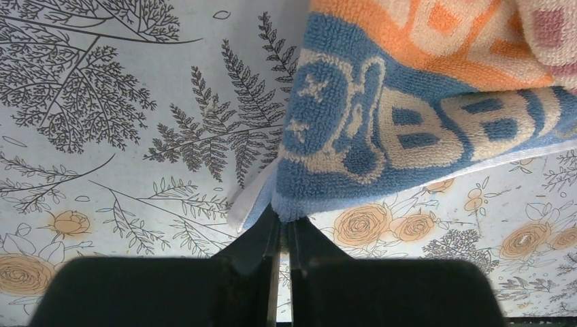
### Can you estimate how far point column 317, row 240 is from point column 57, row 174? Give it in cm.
Approximately 13.7 centimeters.

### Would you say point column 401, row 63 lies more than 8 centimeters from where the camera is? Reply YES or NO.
YES

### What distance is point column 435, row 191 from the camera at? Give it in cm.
The depth is 18.9 centimeters.

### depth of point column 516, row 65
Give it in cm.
Maybe 13.1 centimeters.

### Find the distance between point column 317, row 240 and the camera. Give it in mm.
The depth is 90 millimeters.

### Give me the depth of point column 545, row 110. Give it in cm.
Approximately 13.3 centimeters.

